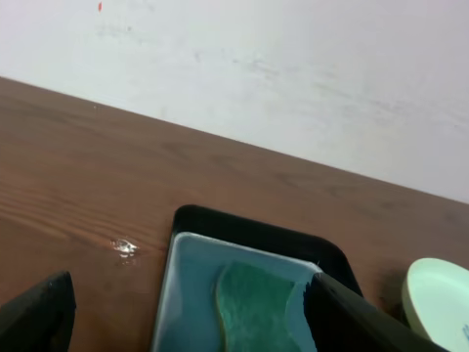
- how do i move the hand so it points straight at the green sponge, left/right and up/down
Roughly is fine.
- 0.05 m right, then 0.14 m down.
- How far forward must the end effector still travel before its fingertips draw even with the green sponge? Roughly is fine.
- 0.13 m.
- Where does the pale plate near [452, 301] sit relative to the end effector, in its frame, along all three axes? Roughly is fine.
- 0.29 m right, then 0.20 m down, then 0.18 m forward.
